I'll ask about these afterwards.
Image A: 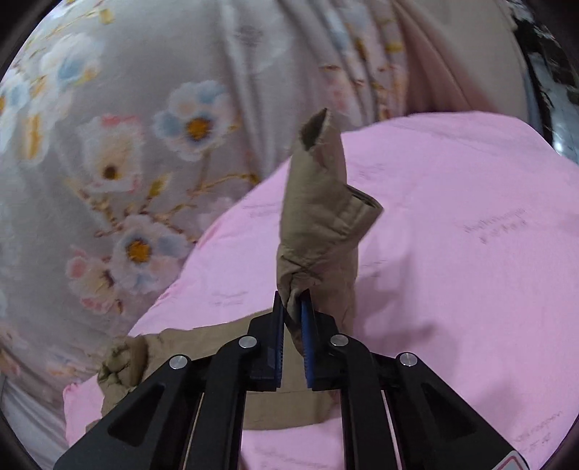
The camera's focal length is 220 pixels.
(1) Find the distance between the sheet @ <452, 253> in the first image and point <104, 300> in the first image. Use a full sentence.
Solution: The estimated distance from point <104, 300> in the first image to the sheet @ <452, 253> in the first image is 69.0 cm.
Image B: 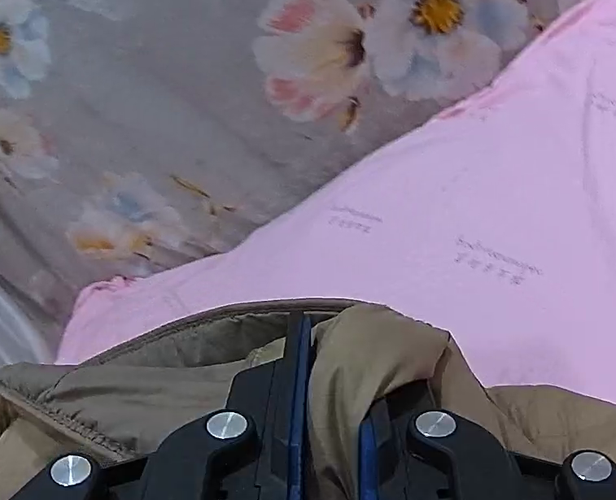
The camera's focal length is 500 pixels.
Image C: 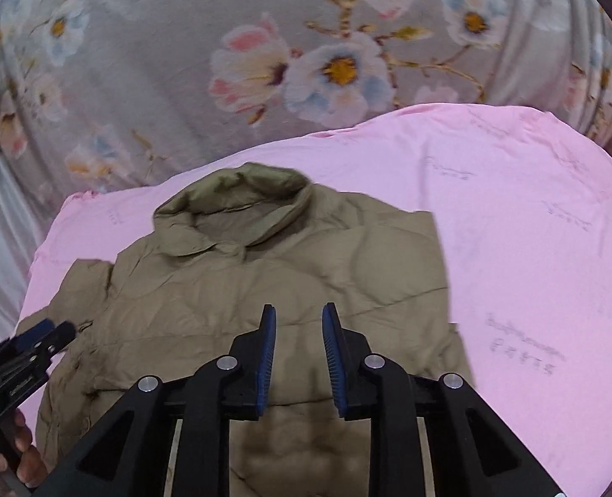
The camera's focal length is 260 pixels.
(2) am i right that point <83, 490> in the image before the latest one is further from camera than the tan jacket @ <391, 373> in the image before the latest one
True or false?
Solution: false
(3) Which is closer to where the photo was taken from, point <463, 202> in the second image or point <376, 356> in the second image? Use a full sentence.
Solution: For point <463, 202> in the second image versus point <376, 356> in the second image, closer to the camera is point <376, 356> in the second image.
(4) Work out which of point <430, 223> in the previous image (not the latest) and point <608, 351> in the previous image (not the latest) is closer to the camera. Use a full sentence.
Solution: Of the two, point <430, 223> in the previous image (not the latest) and point <608, 351> in the previous image (not the latest), the one nearest the camera is point <608, 351> in the previous image (not the latest).
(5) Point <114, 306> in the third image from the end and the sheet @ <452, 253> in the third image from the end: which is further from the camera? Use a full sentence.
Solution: Seen from the camera, of point <114, 306> in the third image from the end and the sheet @ <452, 253> in the third image from the end the further one is point <114, 306> in the third image from the end.
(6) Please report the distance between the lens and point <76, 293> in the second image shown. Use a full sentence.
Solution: The distance from the camera to point <76, 293> in the second image shown comes out to 98.4 cm.
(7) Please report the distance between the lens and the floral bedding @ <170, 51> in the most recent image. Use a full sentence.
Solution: From the lens, the floral bedding @ <170, 51> in the most recent image is about 33.4 cm away.
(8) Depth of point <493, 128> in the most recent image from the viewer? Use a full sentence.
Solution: The range from the camera to point <493, 128> in the most recent image is 36.5 cm.
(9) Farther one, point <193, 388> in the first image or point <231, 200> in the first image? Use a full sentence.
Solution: Of point <193, 388> in the first image and point <231, 200> in the first image, the camera is farther from point <231, 200> in the first image.
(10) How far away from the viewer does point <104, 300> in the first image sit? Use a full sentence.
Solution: The distance between the lens and point <104, 300> in the first image is 41.3 cm.
